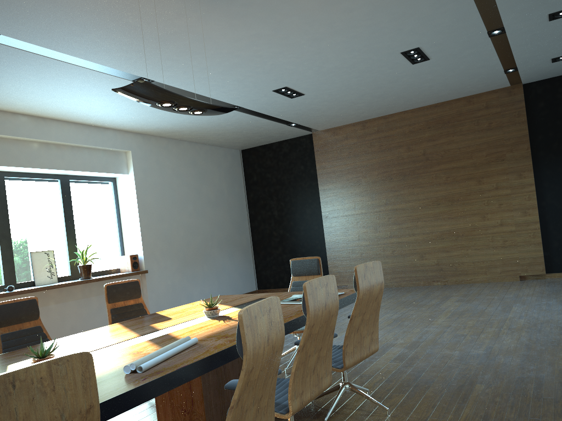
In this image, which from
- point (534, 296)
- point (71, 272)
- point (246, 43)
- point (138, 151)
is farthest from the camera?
point (138, 151)

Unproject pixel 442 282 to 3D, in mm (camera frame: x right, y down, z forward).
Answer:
(3319, 1013, 10018)

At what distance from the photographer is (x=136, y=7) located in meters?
4.63

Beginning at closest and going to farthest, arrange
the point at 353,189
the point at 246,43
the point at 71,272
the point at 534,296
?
the point at 246,43 < the point at 534,296 < the point at 71,272 < the point at 353,189

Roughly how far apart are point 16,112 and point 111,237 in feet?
9.29

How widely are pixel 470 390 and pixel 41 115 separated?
7.18 metres

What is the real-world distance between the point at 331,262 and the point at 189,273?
10.7ft

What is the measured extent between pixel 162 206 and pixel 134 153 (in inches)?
47.4

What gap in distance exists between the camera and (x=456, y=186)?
980 cm

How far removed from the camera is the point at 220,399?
365 centimetres

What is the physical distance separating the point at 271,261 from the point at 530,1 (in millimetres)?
8067

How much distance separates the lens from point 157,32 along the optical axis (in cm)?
519

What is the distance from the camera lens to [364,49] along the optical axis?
6.41 m

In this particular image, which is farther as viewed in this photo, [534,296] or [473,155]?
[473,155]

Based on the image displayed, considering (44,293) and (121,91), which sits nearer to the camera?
(121,91)

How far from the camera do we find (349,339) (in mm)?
3443

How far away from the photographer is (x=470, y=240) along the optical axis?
973cm

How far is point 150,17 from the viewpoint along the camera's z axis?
4.85 m

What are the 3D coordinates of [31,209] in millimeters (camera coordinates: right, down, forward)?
(-4083, -381, 7959)

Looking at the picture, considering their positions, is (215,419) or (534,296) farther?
(534,296)

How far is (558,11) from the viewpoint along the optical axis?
5914 millimetres

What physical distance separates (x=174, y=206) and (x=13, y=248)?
3.29m

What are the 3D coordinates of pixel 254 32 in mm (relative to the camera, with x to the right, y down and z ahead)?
(-295, -2267, 5496)
